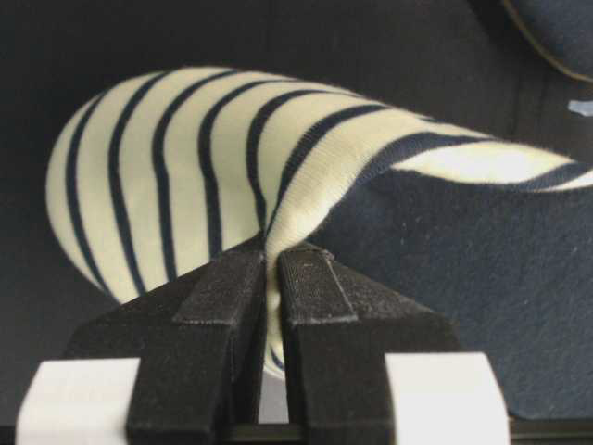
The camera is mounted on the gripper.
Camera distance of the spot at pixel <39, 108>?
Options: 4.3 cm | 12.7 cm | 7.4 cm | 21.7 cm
21.7 cm
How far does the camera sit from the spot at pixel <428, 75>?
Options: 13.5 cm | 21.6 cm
21.6 cm
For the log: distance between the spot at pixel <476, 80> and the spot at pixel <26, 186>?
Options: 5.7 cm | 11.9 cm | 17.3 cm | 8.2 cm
17.3 cm
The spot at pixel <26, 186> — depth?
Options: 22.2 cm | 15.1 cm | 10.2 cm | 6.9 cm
22.2 cm
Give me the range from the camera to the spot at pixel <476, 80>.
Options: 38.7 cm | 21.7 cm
21.7 cm
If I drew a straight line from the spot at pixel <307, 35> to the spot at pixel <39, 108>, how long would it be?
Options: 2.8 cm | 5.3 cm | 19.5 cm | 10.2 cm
10.2 cm
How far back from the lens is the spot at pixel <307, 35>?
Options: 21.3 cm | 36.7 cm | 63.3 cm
21.3 cm
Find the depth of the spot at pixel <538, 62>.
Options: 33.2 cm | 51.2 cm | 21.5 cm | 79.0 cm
21.5 cm
